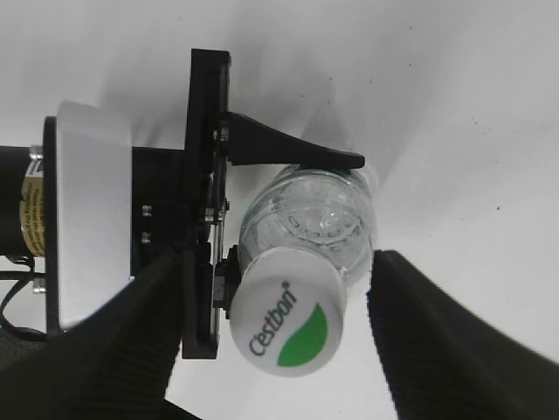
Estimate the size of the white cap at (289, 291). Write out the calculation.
True size ≈ 3.5 cm
Edges: (280, 375), (294, 247)
Size in pixels = √((294 - 280)² + (375 - 247)²) = 129 px
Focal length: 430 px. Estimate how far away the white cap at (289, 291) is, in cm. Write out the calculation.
Distance from the camera = focal length × true size / size in pixels = 430 × 3.5 / 129 = 11.7 cm
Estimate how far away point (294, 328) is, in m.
0.11
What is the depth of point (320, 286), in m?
0.12
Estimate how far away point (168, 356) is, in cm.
10.8
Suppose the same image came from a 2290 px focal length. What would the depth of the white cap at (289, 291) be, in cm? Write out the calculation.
Distance from the camera = focal length × true size / size in pixels = 2290 × 3.5 / 129 = 62.1 cm
